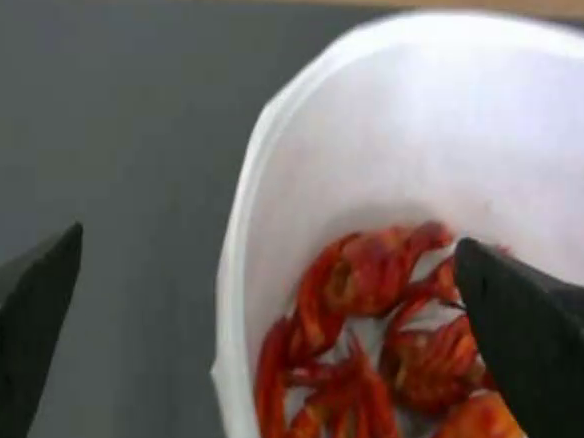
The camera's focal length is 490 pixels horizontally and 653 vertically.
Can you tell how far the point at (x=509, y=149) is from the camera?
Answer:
24.3 centimetres
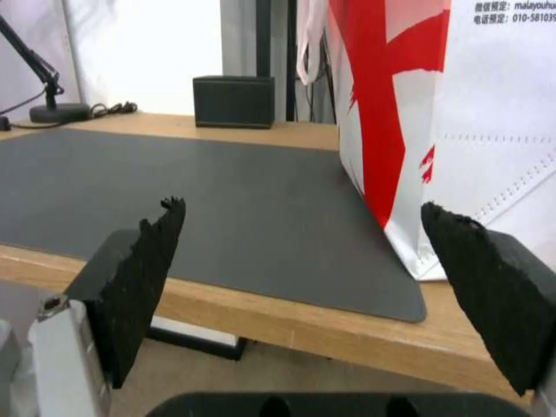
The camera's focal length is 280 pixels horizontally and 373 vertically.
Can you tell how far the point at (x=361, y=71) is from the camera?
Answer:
26.0 centimetres
